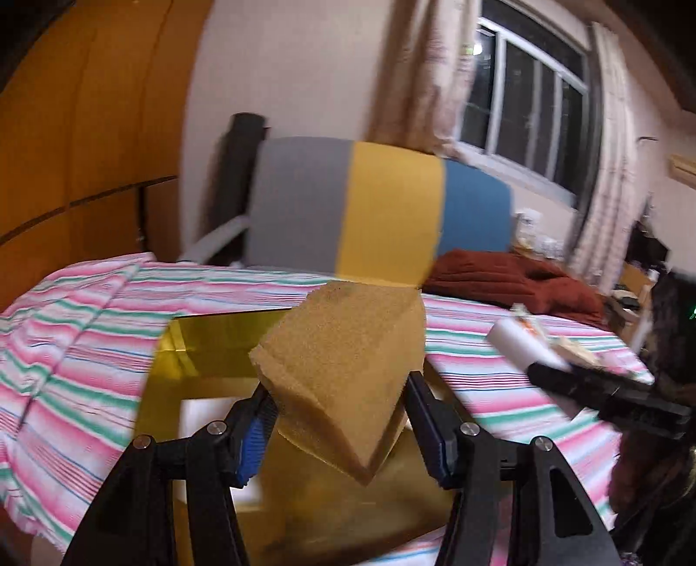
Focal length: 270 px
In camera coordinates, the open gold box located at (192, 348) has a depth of 11.6 inches.
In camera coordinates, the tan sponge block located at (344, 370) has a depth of 3.6 inches.
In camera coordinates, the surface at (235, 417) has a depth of 3.2 inches.
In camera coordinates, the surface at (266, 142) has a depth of 36.6 inches.
